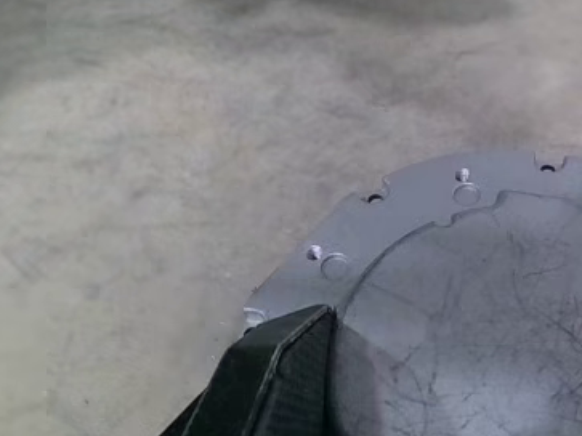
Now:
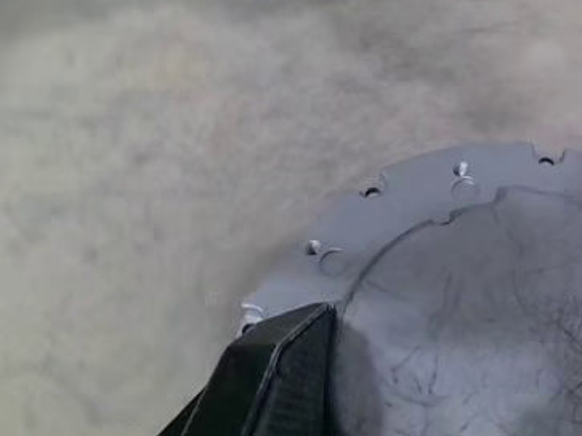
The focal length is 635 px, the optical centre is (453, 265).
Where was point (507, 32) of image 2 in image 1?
[493, 53]
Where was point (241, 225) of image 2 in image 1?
[241, 253]
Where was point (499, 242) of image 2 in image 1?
[500, 248]
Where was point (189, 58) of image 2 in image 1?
[182, 95]
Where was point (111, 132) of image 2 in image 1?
[108, 170]
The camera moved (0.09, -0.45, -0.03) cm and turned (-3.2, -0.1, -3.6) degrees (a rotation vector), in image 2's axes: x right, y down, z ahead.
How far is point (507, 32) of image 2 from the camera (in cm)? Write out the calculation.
Same point in image 1: (493, 53)
Lens distortion: small
With the camera's turn undone = (493, 53) rotated by (3.2, 0.1, 3.6) degrees = (510, 16)
Disparity in y = 16 - 32 = -16 px
Pixels from centre = 16 - 265 = -249 px
Depth = (focal length * move down - pixels from centre * move ahead) / disparity = (635 * (-0.45) - (-249) * (-0.03)) / (-16) = (-285.75 - 7.47) / (-16) = -293.22 / (-16) = 18.3 cm
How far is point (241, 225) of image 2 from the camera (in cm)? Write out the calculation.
Same point in image 1: (241, 253)
Lens distortion: small
With the camera's turn undone = (241, 253) rotated by (3.2, 0.1, 3.6) degrees = (244, 204)
Disparity in y = 204 - 225 = -21 px
Pixels from centre = 204 - 265 = -61 px
Depth = (focal length * move down - pixels from centre * move ahead) / disparity = (635 * (-0.45) - (-61) * (-0.03)) / (-21) = (-285.75 - 1.83) / (-21) = -287.58 / (-21) = 13.7 cm
